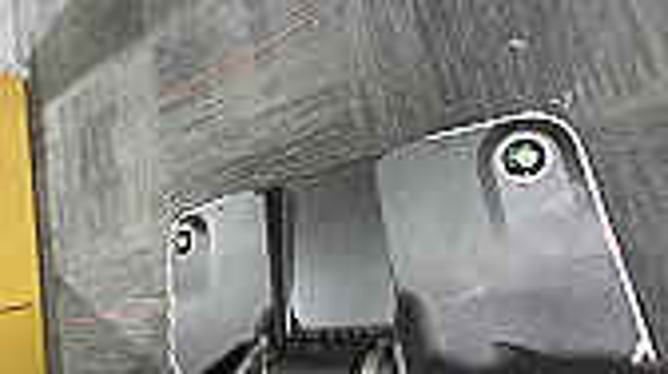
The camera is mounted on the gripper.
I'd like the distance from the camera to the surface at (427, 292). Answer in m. 0.41m
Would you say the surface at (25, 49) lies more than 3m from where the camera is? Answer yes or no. No
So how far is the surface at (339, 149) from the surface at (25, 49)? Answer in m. 1.57m
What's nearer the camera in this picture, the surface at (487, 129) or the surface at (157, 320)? The surface at (487, 129)
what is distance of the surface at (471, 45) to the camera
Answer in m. 0.68m
